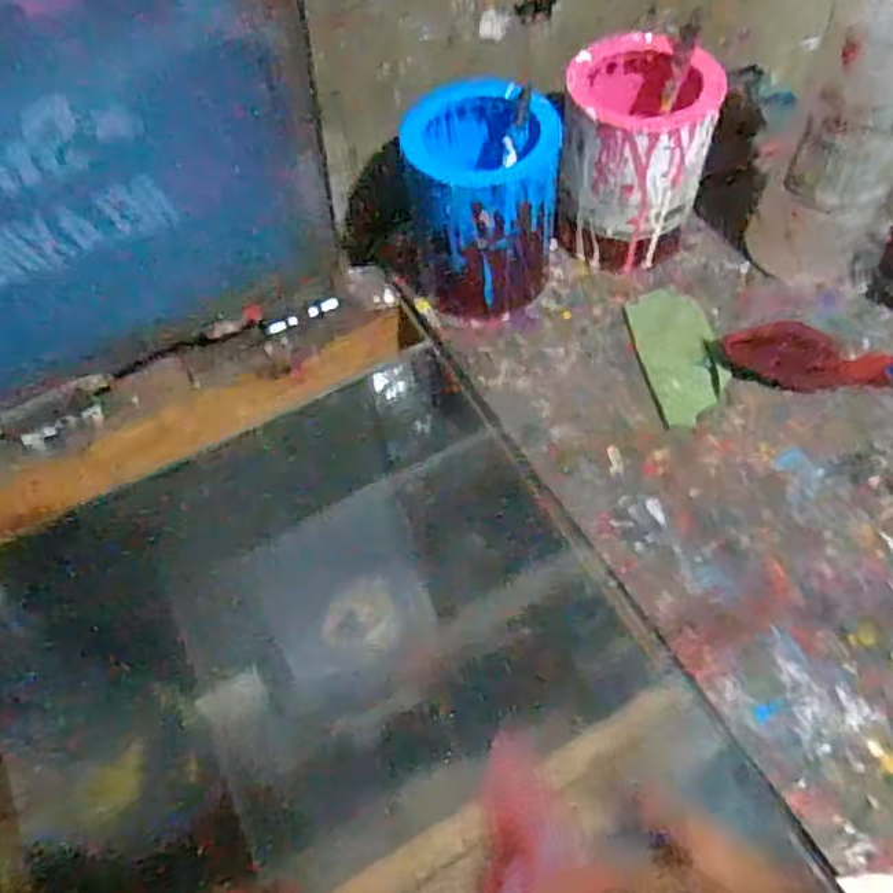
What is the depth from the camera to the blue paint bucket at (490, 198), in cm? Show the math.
Opposite edges: (479, 77), (479, 321)
Physical span across the view ~ 18.5 cm
Span in pixels = 321 - 77 = 244 px
Focal length ~ 790 px
Distance = focal length * physical span / span in pixels = 790 * 18.5 / 244 = 59.9 cm
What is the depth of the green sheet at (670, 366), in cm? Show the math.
Opposite edges: (643, 294), (693, 426)
Physical span across the view ~ 10.6 cm
Span in pixels = sqrt((693 - 643)**2 + (426 - 294)**2) = 141 px
Distance = focal length * physical span / span in pixels = 790 * 10.6 / 141 = 59.4 cm
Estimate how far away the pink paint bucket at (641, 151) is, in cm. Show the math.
Opposite edges: (661, 32), (592, 265)
Physical span across the view ~ 18.9 cm
Span in pixels = sqrt((661 - 592)**2 + (265 - 32)**2) = 243 px
Distance = focal length * physical span / span in pixels = 790 * 18.9 / 243 = 61.4 cm
